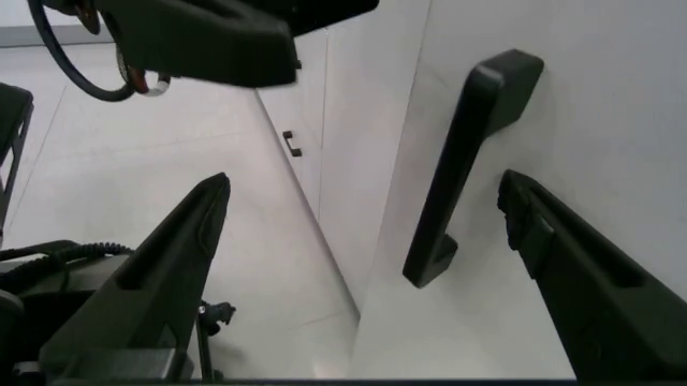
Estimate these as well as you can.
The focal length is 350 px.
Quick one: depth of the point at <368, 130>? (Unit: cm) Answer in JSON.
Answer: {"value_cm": 47.4}
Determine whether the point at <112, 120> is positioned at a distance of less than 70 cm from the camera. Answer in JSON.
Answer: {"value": false}
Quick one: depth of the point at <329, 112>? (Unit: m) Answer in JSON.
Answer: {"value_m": 0.610}
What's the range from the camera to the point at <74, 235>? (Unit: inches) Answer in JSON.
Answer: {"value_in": 36.7}
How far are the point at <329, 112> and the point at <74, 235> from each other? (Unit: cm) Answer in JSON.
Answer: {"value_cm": 80.8}
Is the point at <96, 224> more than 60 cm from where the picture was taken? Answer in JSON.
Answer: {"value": true}
